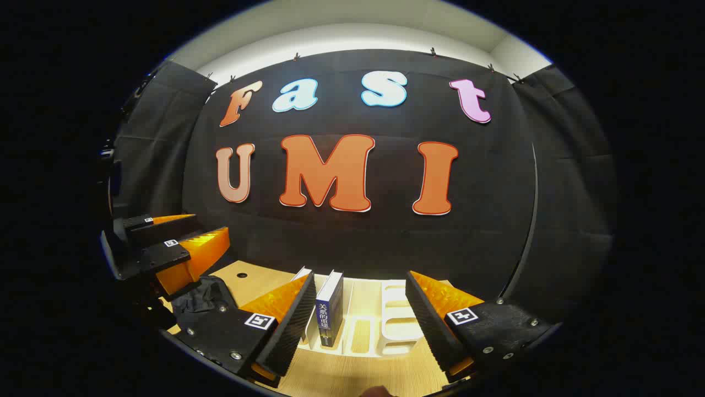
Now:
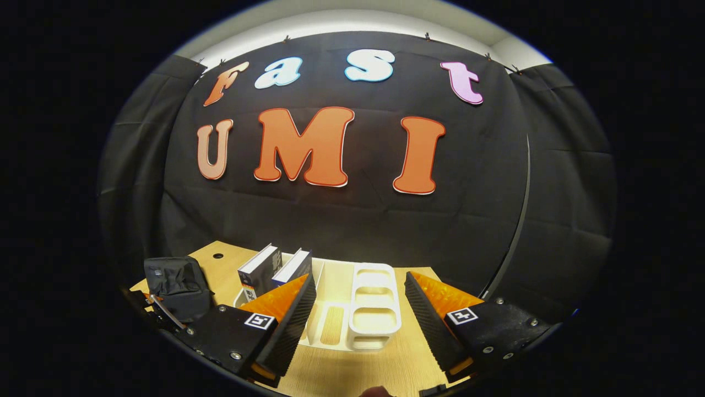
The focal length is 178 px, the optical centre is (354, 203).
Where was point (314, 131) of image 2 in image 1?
[337, 159]
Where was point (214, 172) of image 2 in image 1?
[237, 195]
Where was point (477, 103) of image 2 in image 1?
[485, 121]
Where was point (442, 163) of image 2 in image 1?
[456, 184]
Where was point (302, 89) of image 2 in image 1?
[321, 114]
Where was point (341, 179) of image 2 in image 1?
[364, 204]
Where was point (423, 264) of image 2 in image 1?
[441, 278]
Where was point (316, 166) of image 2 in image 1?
[341, 193]
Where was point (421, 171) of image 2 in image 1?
[438, 193]
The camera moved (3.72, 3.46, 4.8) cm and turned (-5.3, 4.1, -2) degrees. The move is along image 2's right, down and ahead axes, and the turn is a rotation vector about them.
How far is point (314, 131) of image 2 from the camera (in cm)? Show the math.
Match in image 1: (337, 159)
Lens distortion: too large to triangulate
Estimated depth ~ 53.3 cm
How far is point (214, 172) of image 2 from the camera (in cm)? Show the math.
Match in image 1: (237, 195)
Lens distortion: too large to triangulate
Estimated depth ~ 61.2 cm
